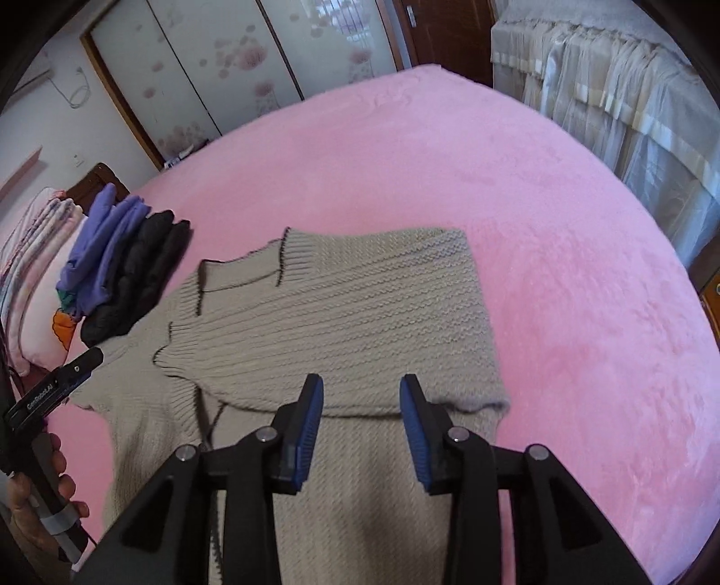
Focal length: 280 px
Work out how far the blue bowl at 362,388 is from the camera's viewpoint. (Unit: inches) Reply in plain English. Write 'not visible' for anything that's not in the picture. not visible
How far is it from the surface at 477,107 over to the cardigan at 338,315? (Unit: inches) Reply in plain English. Write 'not visible' for anything that's not in the picture. About 22.8 in apart.
